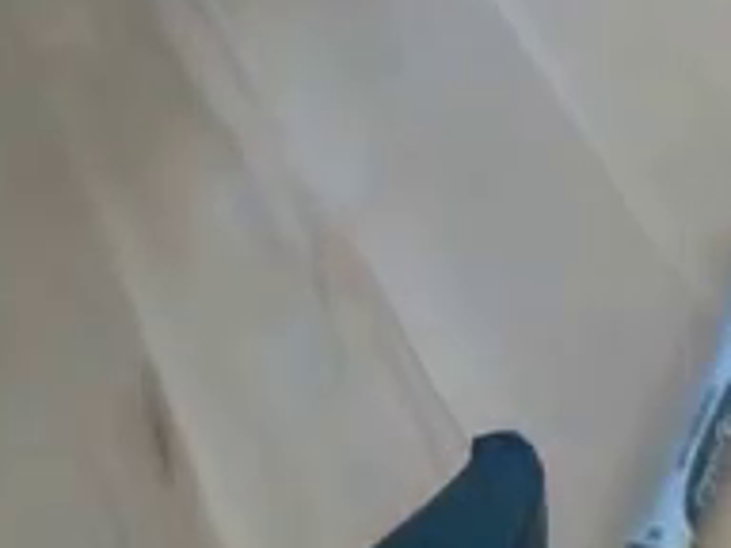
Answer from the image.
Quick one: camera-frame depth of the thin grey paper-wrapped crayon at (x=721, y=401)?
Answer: 0.192 m
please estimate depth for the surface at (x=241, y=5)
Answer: 0.280 m
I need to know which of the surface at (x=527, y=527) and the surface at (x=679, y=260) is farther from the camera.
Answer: The surface at (x=679, y=260)
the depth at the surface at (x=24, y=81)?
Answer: 0.291 m
